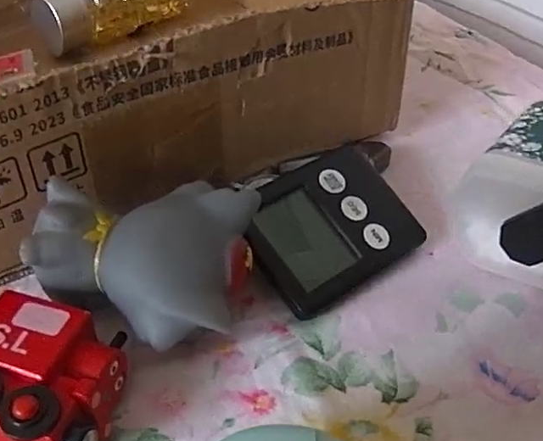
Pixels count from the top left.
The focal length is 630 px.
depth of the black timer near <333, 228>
23.9 cm
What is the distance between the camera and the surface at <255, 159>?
27.1 cm
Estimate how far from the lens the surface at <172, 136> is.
24.1 cm
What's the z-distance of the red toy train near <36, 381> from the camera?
16.9 cm
